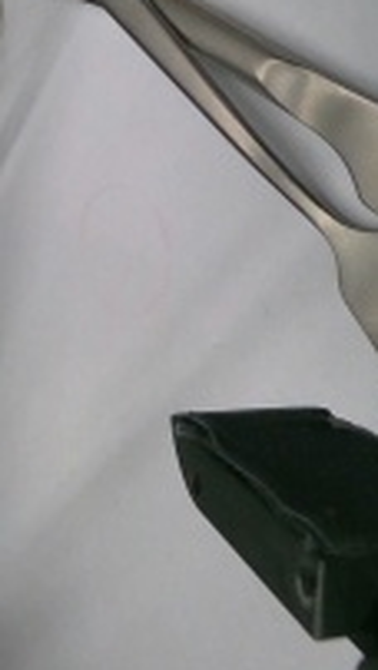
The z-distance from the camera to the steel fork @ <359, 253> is 15.8 cm.
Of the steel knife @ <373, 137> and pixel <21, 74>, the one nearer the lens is the steel knife @ <373, 137>.
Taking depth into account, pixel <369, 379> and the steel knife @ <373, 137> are 5.3 cm apart.
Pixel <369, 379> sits 16.5 cm from the camera.
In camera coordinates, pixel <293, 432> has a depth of 9.1 cm.
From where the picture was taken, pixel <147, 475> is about 22.6 cm away.
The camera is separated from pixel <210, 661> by 22.5 cm.
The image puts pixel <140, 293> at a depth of 21.0 cm.
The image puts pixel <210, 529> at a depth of 21.2 cm.
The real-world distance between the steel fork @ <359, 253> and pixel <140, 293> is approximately 7.3 cm.
